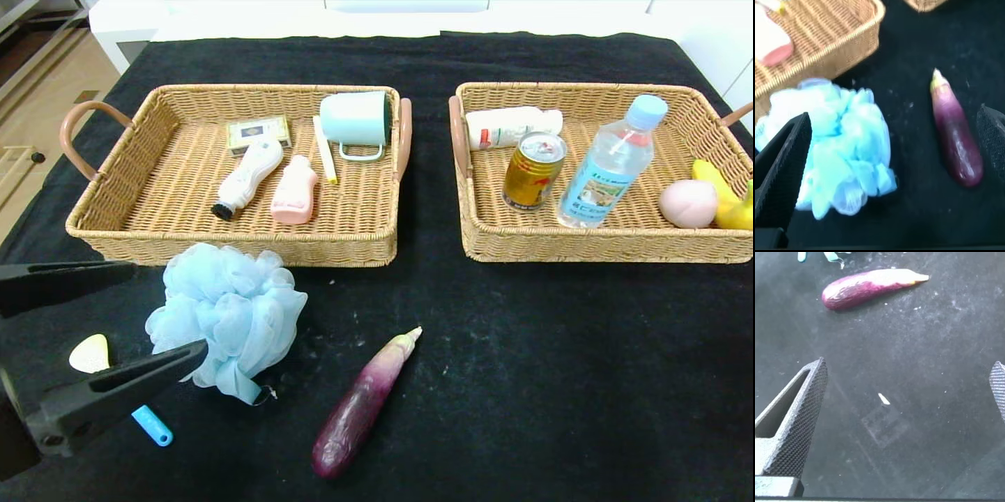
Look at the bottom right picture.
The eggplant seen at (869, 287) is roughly 0.040m across.
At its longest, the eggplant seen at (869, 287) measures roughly 0.150m.
